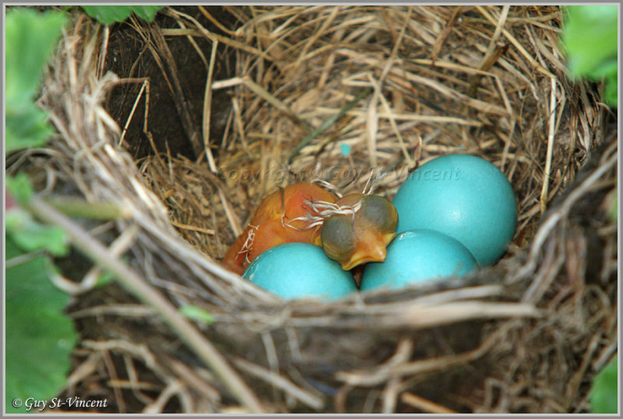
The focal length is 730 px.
Tell me the distance from the viewpoint to the turquoise egg seen at (460, 204). In inches, please. Answer: 7 inches
How far back from the lens is the green leaf seen at (34, 332)? In inches, please. Answer: 5 inches
How much is the distance from the twig seen at (151, 299) to the turquoise egg seen at (460, 204)? In inches, please. Answer: 3 inches
